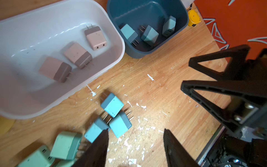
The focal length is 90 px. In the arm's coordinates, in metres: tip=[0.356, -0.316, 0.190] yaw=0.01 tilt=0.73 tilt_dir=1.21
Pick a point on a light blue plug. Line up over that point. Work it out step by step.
Light blue plug: at (95, 132)
Spot straight below the gripper: (116, 114)
Gap right in the image ≈ -0.047 m
Gap up in the image ≈ -0.035 m
Image right, in the arm's axes = (cos(yaw), sin(yaw)) = (cos(0.01), sin(0.01)) = (1.000, 0.010)
Image up, in the arm's axes = (-sin(yaw), cos(yaw)) = (-0.010, 1.000)
Move = gap right × image right + gap up × image up = -0.047 × (1.000, 0.010) + (-0.035) × (-0.010, 1.000) = (-0.047, -0.035) m
New position = tip + move = (0.356, -0.316) + (-0.047, -0.035) = (0.309, -0.351) m
Length of the move = √((-0.047)² + (-0.035)²) = 0.059 m
Lined up before moving (within 0.02 m)? 0.059 ≥ 0.02, so no
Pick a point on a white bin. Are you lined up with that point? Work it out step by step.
White bin: at (114, 36)
Spot straight below the gripper: (116, 114)
Gap right in the image ≈ -0.016 m
Gap up in the image ≈ 0.182 m
Image right, in the arm's axes = (cos(yaw), sin(yaw)) = (cos(0.01), sin(0.01)) = (1.000, 0.010)
Image up, in the arm's axes = (-sin(yaw), cos(yaw)) = (-0.010, 1.000)
Move = gap right × image right + gap up × image up = -0.016 × (1.000, 0.010) + 0.182 × (-0.010, 1.000) = (-0.018, 0.182) m
New position = tip + move = (0.356, -0.316) + (-0.018, 0.182) = (0.338, -0.134) m
Length of the move = √((-0.018)² + 0.182²) = 0.183 m
Lined up (within 0.02 m)? 0.183 ≥ 0.02, so no
